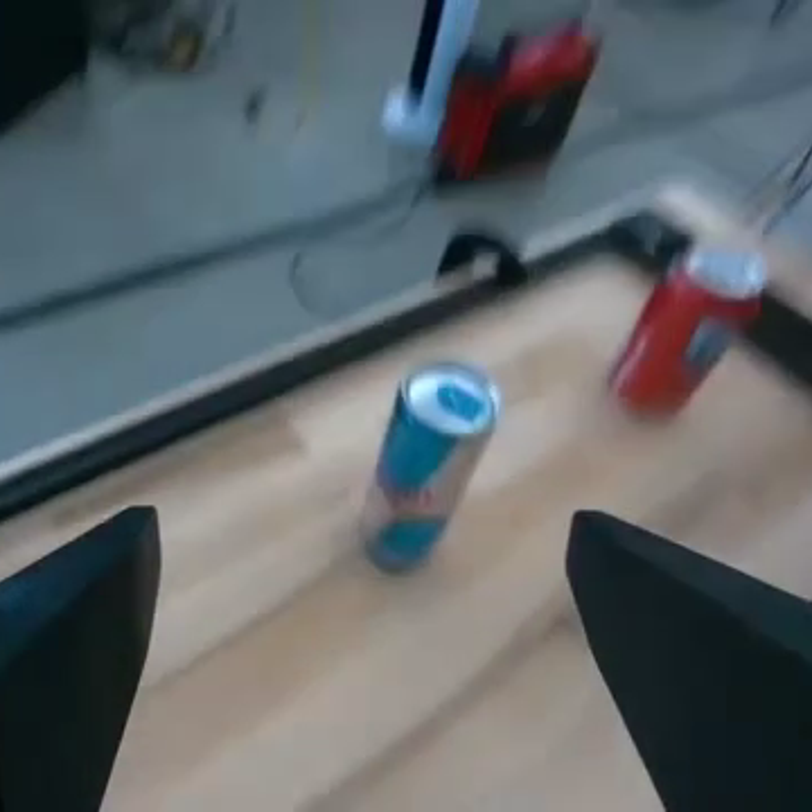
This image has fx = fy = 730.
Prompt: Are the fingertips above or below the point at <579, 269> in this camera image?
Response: Below.

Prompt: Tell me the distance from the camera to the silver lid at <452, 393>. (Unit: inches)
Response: 14.2 inches.

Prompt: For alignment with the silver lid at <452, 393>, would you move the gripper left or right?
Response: Right.

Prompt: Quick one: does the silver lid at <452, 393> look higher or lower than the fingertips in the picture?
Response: Higher.

